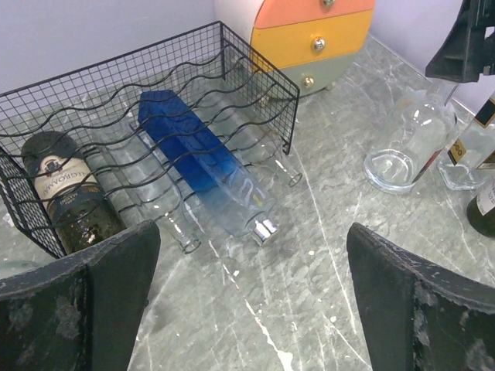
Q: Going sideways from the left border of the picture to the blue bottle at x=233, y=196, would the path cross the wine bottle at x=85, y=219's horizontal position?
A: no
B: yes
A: B
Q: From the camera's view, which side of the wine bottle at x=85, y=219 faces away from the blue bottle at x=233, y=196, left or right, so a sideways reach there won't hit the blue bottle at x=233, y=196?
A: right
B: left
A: B
